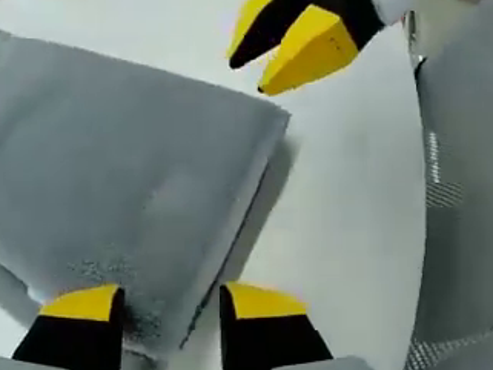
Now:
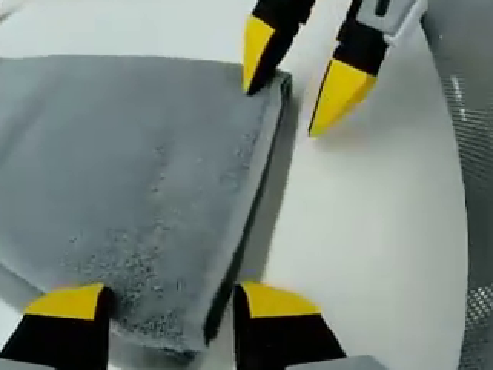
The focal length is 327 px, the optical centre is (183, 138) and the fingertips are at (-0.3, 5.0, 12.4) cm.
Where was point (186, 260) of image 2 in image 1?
[169, 274]
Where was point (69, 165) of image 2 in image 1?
[65, 163]
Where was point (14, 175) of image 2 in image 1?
[6, 164]
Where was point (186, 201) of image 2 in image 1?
[174, 222]
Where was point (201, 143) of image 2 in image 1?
[196, 169]
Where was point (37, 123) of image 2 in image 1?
[35, 113]
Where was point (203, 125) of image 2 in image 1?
[200, 151]
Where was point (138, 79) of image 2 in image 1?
[143, 90]
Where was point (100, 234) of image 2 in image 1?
[88, 240]
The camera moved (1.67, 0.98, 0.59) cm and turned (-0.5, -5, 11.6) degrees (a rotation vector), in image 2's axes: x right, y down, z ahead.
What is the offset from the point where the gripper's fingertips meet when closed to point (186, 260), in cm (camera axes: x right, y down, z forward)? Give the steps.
Same point in image 1: (169, 274)
Lens distortion: small
Without the rotation = (169, 274) rotated by (0.5, 5, -11.6) degrees = (225, 268)
Disparity in x = 225 - 186 = 39 px
Pixels from centre = 225 - 183 = 42 px
Depth = (focal length * move right - pixels from centre * move ahead) / disparity = (327 * 1.67 - 42 * 0.59) / 39 = (546.09 - 24.78) / 39 = 521.31 / 39 = 13.4 cm
Right of the camera: about 0.1 cm
Down from the camera: about 5.2 cm
From the fingertips = (right, down, depth) - fingertips = (0.1, 5.2, 13.4) - (-0.3, 5.0, 12.4) = (0.4, 0.2, 1.0) cm
Between the fingers? maybe
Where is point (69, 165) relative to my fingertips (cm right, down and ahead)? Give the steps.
Same point in image 1: (65, 163)
Lens distortion: small
Without the rotation = (65, 163) rotated by (0.5, 5, -11.6) degrees = (103, 179)
Disparity in x = 103 - 69 = 34 px
Pixels from centre = 103 - 183 = -80 px
Depth = (focal length * move right - pixels from centre * move ahead) / disparity = (327 * 1.67 - (-80) * 0.59) / 34 = (546.09 - (-47.2)) / 34 = 593.29 / 34 = 17.4 cm
Right of the camera: about -6.4 cm
Down from the camera: about 1.5 cm
From the fingertips = (right, down, depth) - fingertips = (-6.4, 1.5, 17.4) - (-0.3, 5.0, 12.4) = (-6.1, -3.5, 5.0) cm
Between the fingers? no
